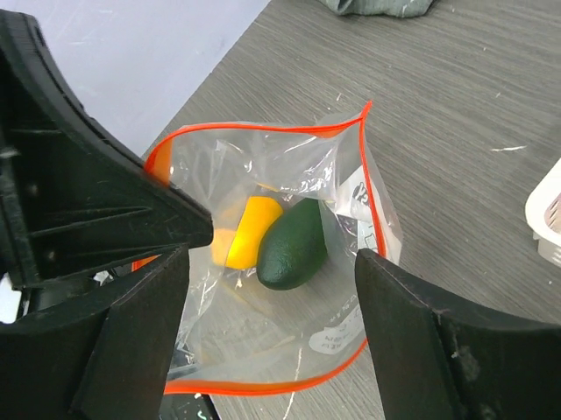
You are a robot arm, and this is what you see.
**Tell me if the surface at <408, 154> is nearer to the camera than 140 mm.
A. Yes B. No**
B. No

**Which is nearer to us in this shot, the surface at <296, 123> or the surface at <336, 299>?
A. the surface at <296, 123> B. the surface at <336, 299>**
B. the surface at <336, 299>

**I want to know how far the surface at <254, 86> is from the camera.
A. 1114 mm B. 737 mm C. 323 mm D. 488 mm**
D. 488 mm

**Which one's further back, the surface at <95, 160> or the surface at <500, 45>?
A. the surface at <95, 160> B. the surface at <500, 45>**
B. the surface at <500, 45>

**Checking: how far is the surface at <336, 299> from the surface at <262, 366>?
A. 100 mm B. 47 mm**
A. 100 mm

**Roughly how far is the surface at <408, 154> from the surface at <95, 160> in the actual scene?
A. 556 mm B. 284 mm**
B. 284 mm

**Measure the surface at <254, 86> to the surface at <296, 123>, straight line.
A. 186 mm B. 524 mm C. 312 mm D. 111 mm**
D. 111 mm

